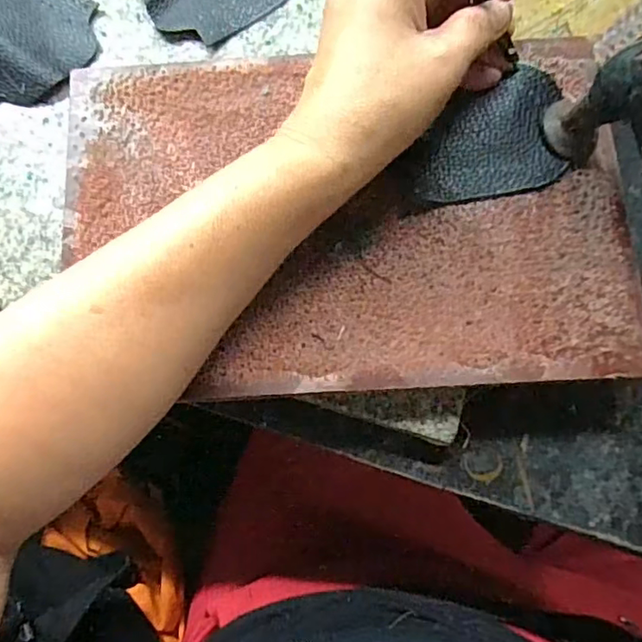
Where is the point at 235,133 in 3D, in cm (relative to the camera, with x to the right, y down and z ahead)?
(-4.5, -9.8, 29.2)

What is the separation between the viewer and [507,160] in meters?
0.29

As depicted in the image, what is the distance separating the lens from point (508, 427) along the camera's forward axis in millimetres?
304

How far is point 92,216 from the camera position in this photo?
27.9 cm

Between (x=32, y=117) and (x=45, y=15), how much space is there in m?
0.06

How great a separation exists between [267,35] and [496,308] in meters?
0.20

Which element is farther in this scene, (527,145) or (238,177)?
(527,145)

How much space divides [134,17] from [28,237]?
0.15 meters

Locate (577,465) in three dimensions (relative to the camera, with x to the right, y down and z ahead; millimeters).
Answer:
(129, 73, 301)

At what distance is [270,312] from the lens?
0.896ft

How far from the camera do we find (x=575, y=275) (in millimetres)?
281

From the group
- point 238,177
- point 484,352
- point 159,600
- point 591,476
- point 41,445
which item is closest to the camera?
point 41,445

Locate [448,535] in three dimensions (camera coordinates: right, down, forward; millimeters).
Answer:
(108, 183, 499)

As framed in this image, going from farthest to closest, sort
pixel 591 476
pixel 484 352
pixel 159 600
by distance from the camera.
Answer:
1. pixel 159 600
2. pixel 591 476
3. pixel 484 352

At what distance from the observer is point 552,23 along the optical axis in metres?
0.34

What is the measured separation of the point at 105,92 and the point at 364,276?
170mm

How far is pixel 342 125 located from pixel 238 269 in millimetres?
71

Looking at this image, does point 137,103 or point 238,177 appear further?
point 137,103

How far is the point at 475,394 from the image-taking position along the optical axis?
305 mm

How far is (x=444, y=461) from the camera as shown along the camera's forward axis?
0.30 metres

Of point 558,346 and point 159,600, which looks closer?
point 558,346

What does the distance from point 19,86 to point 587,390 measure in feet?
1.16

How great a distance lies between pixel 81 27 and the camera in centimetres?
32.2
